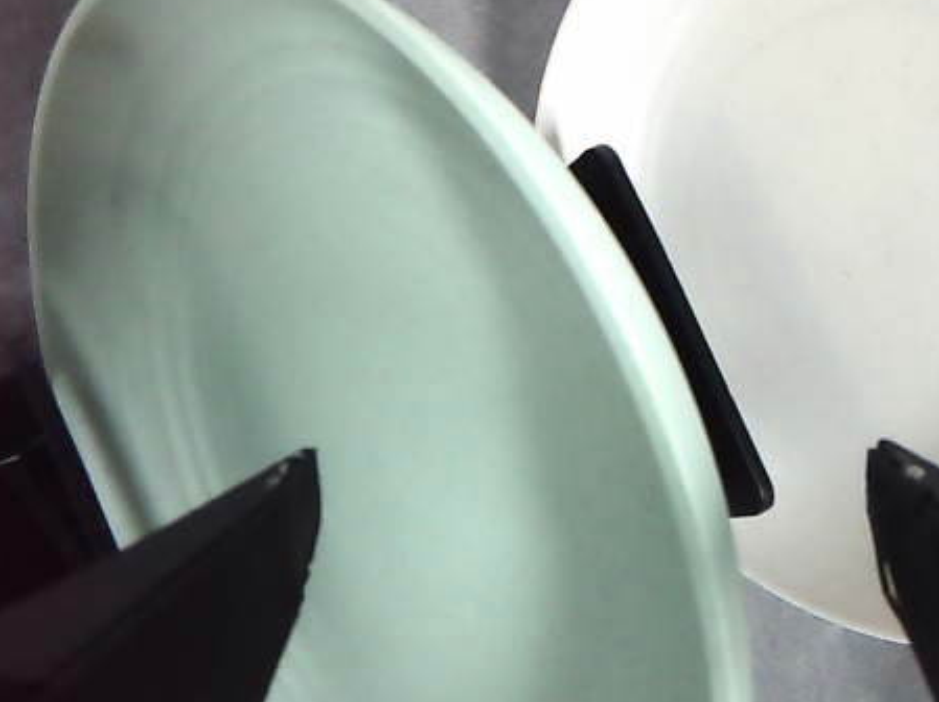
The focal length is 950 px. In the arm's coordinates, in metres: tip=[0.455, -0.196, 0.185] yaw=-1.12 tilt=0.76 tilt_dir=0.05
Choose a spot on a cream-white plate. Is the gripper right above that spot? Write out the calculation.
Cream-white plate: pixel (917, 182)
Spot straight below the gripper: (594, 477)
Offset right in the image: about 0.100 m
Offset up in the image: about 0.080 m
Image right, in the arm's axes = (cos(yaw), sin(yaw)) = (cos(-1.12), sin(-1.12)) = (0.436, -0.900)
Image up, in the arm's axes = (-sin(yaw), cos(yaw)) = (0.900, 0.436)
Move = offset right * image right + offset up * image up = 0.100 * (0.436, -0.900) + 0.080 * (0.900, 0.436) = (0.116, -0.055) m
Target = tip + move = (0.455, -0.196) + (0.116, -0.055) = (0.571, -0.251) m
Length of the move = sqrt(0.116^2 + (-0.055)^2) = 0.128 m
Lined up (within 0.02 m)? 0.128 >= 0.02, so no
